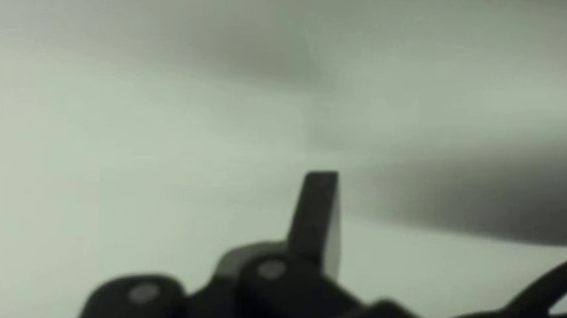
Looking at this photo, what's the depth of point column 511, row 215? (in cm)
roughly 19.8 centimeters

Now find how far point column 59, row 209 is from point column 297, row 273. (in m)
roughly 0.102 meters

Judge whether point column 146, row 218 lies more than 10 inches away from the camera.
no

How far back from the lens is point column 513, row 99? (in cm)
roughly 18.2 centimeters

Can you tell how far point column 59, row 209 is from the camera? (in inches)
roughly 7.9 inches

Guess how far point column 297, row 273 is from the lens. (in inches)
roughly 4.6 inches

